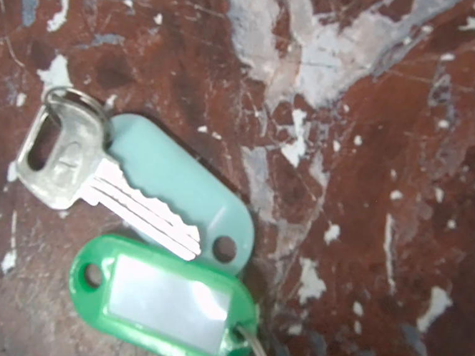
The bright green tag — how long is it? Measure in inches.
=> 1.8 inches.
how wide would u say the bright green tag is
Measure in inches.
=> 0.9 inches.
